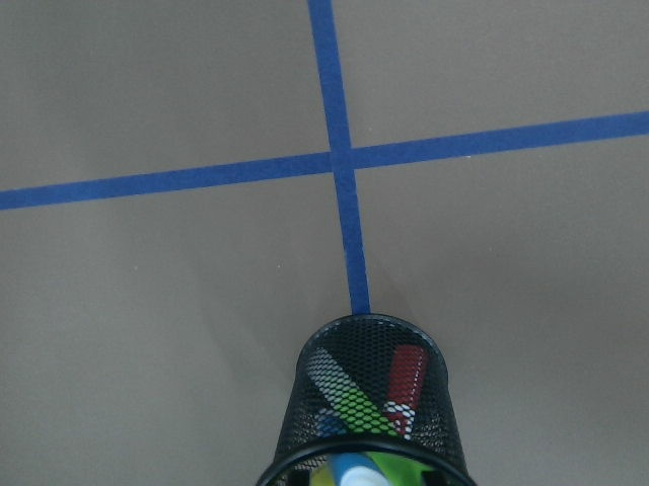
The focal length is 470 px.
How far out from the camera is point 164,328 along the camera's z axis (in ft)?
0.861

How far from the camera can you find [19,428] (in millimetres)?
299

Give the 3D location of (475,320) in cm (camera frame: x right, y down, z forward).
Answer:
(7.7, 4.1, 24.1)

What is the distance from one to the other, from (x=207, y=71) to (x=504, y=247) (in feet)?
0.534

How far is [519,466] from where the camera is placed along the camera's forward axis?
268mm

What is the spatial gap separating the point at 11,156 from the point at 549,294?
11.03 inches

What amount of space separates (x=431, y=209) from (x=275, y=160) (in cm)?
7.8

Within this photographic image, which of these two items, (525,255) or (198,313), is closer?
(525,255)

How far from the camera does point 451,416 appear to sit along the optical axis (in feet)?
0.691

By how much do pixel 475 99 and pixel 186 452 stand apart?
0.855 ft

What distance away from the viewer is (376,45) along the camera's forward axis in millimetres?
203

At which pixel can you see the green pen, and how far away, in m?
(356, 404), 0.193 m

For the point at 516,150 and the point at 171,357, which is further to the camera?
the point at 171,357

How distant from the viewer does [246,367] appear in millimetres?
265

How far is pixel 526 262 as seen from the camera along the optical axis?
0.748 ft

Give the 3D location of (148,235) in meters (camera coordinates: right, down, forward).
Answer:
(-0.092, -0.003, 0.244)

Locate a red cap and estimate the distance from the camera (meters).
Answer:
(408,374), 0.212 meters

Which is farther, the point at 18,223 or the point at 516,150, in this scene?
the point at 18,223

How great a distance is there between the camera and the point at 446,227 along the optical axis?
226 mm
